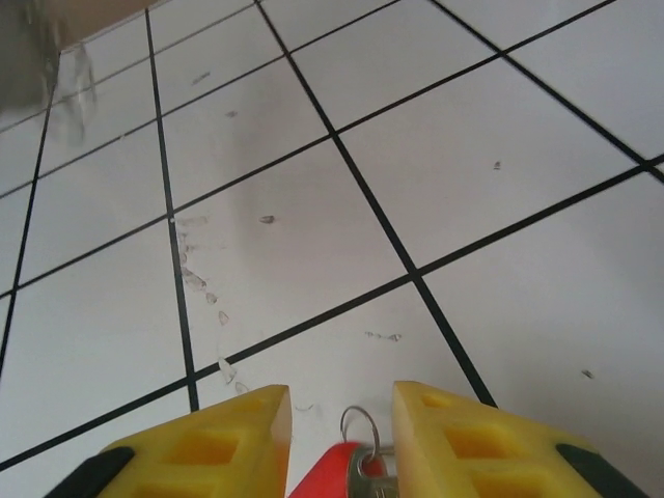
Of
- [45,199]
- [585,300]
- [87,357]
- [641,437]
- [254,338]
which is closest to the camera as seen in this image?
[641,437]

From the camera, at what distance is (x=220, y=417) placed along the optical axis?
74 mm

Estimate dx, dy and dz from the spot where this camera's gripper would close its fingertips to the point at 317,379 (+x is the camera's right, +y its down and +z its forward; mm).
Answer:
(-7, 12, 58)

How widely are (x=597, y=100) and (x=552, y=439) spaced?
17.7 cm

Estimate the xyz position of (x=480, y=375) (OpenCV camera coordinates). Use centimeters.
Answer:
(5.0, 4.1, 13.6)

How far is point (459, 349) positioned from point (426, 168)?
8.7cm

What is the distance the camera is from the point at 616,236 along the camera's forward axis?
0.148 m

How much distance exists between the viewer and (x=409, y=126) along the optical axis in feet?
0.688

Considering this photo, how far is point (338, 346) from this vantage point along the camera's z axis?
156mm

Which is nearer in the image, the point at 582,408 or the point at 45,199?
the point at 582,408

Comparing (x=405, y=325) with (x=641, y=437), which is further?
(x=405, y=325)

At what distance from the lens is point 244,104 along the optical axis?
0.264 metres

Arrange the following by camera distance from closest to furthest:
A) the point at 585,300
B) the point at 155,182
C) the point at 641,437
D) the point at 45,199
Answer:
the point at 641,437, the point at 585,300, the point at 155,182, the point at 45,199

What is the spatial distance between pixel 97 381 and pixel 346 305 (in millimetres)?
116

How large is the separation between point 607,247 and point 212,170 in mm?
197

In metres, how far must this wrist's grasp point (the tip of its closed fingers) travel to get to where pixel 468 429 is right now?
0.032

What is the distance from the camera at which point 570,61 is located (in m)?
0.201

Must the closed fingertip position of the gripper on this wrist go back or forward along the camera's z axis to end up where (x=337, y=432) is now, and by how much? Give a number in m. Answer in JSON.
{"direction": "forward", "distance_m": 0.046}

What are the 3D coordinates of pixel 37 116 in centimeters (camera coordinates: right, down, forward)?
(-25.1, -11.7, 34.6)

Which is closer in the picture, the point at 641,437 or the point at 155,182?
the point at 641,437

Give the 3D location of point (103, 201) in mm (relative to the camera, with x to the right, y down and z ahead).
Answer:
(-141, -32, 252)

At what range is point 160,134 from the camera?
274 millimetres

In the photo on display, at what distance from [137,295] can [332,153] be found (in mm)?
122

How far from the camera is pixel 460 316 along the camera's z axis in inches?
5.85

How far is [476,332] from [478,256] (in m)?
0.031

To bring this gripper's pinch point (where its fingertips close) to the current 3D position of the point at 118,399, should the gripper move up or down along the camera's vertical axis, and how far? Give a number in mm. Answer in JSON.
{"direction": "down", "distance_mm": 27}

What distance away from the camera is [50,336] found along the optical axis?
203 mm
